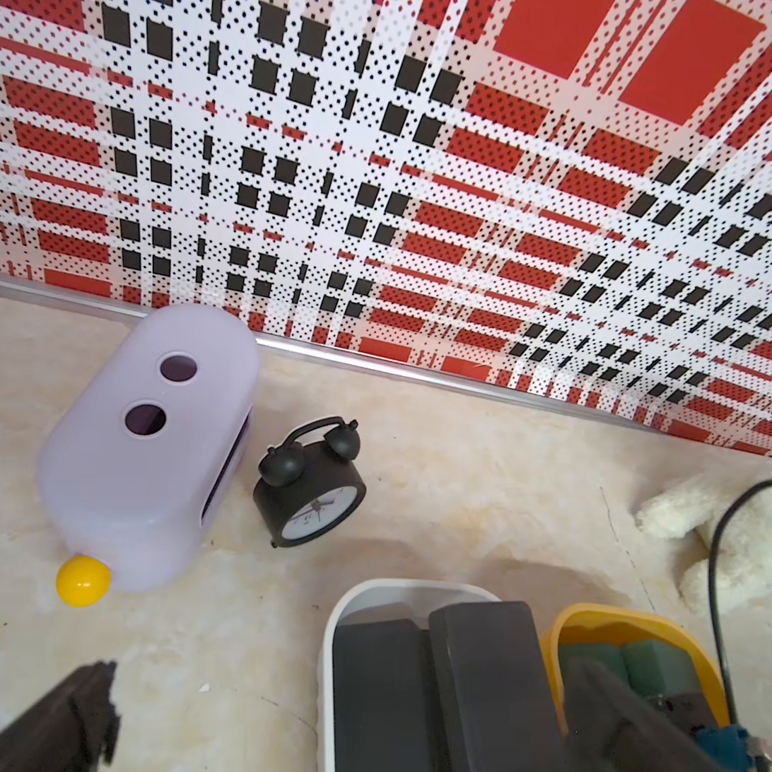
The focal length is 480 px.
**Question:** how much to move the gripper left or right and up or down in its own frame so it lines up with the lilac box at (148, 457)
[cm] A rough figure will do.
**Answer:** Left 12 centimeters, down 7 centimeters.

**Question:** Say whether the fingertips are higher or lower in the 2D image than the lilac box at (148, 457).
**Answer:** Lower.

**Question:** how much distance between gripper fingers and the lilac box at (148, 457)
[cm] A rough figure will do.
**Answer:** About 24 centimeters.

